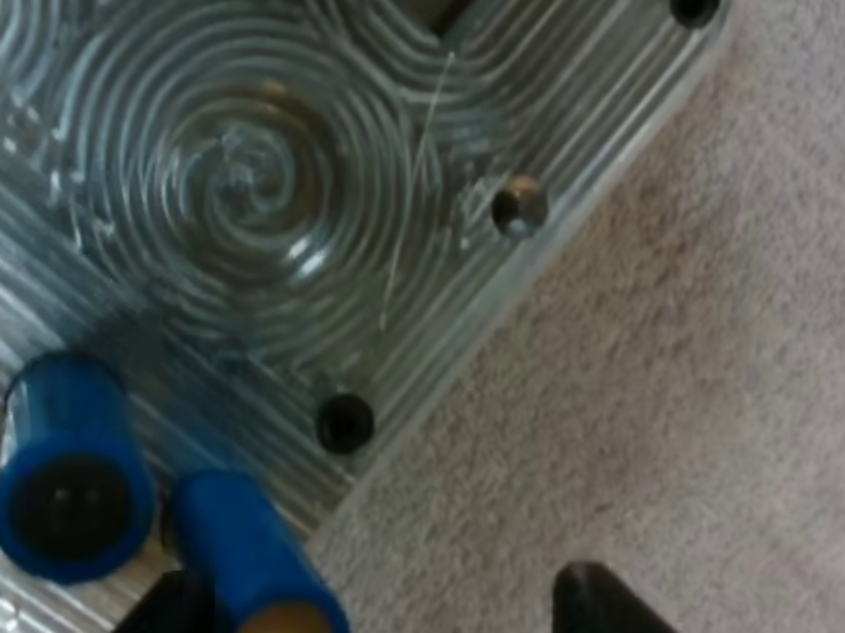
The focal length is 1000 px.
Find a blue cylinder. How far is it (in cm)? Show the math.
Pixel: (74, 491)
Edge pixels: (0, 456), (153, 483)
Size in the image = sqrt((153 - 0)^2 + (483 - 456)^2) = 155 px
Real size ≈ 1.7 cm
Distance = focal length * real size / size in the image = 1000 * 1.7 / 155 = 11.0 cm
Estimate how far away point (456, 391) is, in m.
0.236
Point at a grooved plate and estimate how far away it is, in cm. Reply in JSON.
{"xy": [197, 163], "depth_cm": 15.4}
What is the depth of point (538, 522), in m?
0.248
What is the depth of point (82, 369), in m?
0.147
